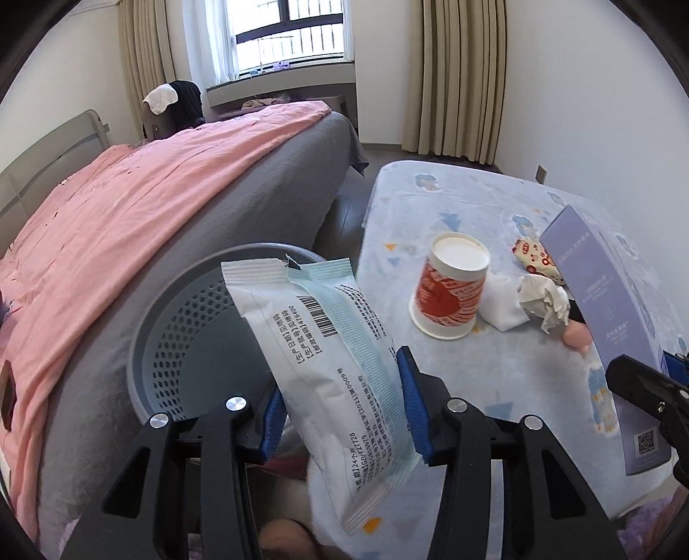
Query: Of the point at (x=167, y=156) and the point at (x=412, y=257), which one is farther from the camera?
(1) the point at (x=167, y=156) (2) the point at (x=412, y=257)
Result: (1) the point at (x=167, y=156)
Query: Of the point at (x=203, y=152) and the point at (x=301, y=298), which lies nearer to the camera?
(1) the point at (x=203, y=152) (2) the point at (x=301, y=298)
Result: (2) the point at (x=301, y=298)
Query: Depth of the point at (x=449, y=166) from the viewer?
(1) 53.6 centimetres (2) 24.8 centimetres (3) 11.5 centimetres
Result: (1) 53.6 centimetres
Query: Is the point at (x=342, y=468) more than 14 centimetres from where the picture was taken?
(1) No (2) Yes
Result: (1) No
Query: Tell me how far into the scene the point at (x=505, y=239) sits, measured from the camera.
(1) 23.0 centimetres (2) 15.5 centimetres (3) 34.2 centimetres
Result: (3) 34.2 centimetres
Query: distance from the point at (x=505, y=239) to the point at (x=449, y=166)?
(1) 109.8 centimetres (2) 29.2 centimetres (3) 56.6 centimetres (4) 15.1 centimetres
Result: (2) 29.2 centimetres
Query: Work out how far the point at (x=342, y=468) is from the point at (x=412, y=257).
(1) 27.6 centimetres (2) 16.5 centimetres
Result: (1) 27.6 centimetres
